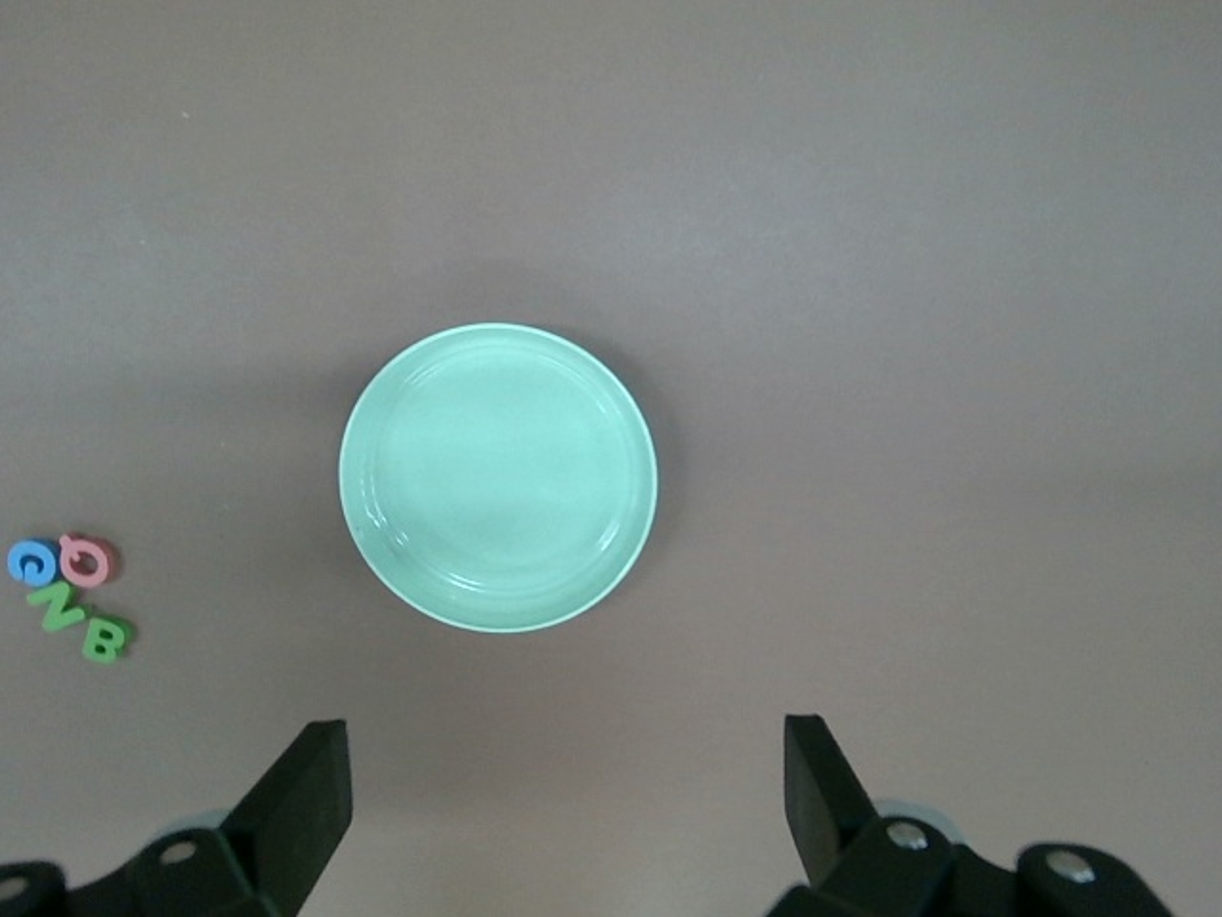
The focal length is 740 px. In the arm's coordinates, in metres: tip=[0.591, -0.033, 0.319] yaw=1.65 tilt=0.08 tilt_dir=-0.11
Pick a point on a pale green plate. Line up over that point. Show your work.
Pale green plate: at (499, 467)
Where the gripper would land: (601, 458)
Offset right in the image ≈ -0.066 m
Offset up in the image ≈ -0.005 m
Image right, in the arm's axes = (cos(yaw), sin(yaw)) = (cos(1.65), sin(1.65)) = (-0.079, 0.997)
Image up, in the arm's axes = (-sin(yaw), cos(yaw)) = (-0.997, -0.079)
Move = offset right × image right + offset up × image up = -0.066 × (-0.079, 0.997) + (-0.005) × (-0.997, -0.079) = (0.010, -0.065) m
Goal = tip + move = (0.591, -0.033) + (0.010, -0.065) = (0.601, -0.098) m
Length of the move = √(0.010² + (-0.065)²) = 0.066 m
Already lined up (within 0.02 m)? 0.066 ≥ 0.02, so no
